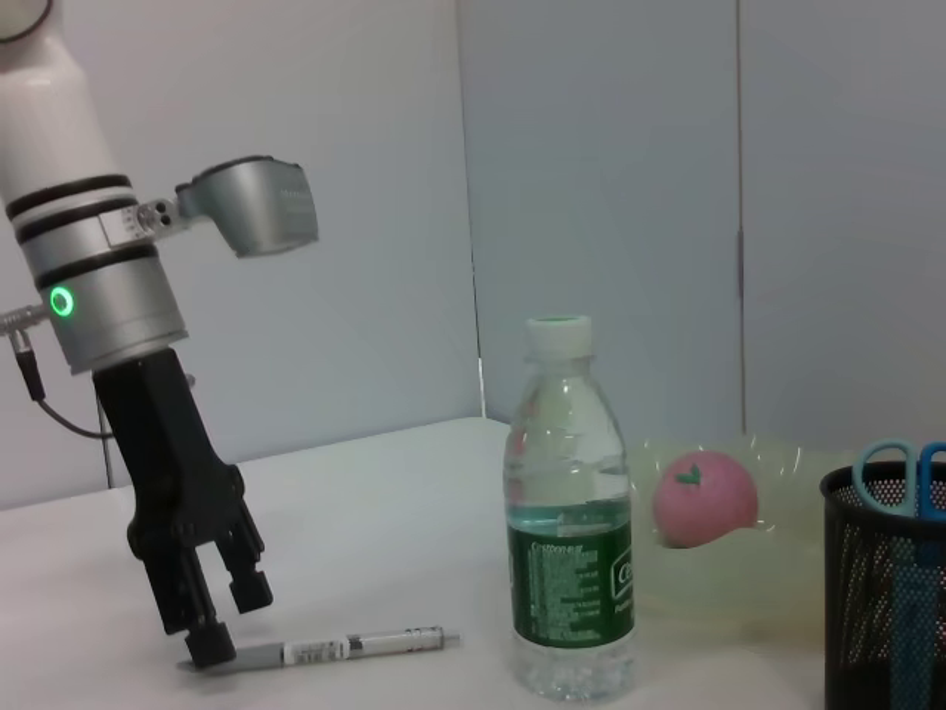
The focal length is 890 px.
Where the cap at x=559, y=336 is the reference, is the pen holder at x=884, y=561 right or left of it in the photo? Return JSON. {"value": "right"}
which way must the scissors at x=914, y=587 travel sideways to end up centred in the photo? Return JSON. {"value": "left"}
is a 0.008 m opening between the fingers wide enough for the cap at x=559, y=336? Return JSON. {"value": false}
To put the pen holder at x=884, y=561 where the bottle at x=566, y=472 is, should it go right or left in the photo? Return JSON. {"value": "left"}
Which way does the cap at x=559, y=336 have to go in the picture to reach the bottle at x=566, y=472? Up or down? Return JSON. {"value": "down"}
